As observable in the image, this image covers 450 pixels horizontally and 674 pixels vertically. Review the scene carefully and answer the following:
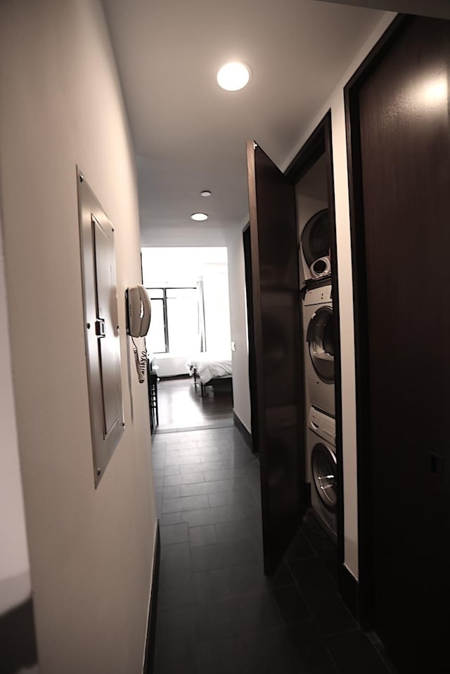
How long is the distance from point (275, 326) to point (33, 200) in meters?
1.53

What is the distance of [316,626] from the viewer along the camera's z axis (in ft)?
4.95

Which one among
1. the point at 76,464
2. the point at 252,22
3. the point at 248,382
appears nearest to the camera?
the point at 76,464

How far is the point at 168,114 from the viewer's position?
171 cm

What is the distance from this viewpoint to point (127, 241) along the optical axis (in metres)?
1.52

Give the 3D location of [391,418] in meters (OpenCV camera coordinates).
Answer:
(0.70, 0.34, 1.31)

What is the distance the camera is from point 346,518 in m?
1.64

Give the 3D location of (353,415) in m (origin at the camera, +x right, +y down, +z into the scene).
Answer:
(0.64, 0.39, 1.56)

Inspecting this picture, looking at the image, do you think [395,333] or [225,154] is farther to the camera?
[225,154]

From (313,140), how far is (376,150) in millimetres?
682

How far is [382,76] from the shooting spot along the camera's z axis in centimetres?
127

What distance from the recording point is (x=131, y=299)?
54.0 inches

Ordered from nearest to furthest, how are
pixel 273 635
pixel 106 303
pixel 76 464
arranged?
pixel 76 464, pixel 106 303, pixel 273 635

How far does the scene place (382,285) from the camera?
1331mm

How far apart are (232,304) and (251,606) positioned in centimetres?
337

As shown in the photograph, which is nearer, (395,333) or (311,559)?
(395,333)

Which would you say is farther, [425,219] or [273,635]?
[273,635]

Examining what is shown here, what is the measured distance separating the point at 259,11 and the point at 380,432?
1746 mm

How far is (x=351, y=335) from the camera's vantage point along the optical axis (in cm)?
154

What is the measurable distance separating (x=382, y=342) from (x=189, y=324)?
836cm

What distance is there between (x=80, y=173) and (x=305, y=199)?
2.04 metres

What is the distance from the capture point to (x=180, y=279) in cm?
925

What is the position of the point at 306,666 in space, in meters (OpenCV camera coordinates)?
(0.35, 1.41, 1.33)
